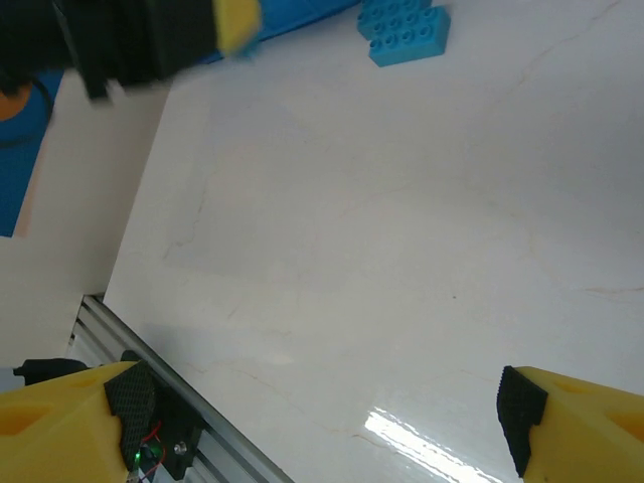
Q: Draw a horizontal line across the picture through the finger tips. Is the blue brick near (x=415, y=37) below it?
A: No.
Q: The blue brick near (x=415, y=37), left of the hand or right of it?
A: Right.
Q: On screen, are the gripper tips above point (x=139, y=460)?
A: Yes.
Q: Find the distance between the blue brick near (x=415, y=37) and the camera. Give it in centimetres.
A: 32.1 cm.
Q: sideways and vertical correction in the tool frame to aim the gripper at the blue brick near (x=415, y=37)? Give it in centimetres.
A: Right: 7.3 cm; up: 7.7 cm.
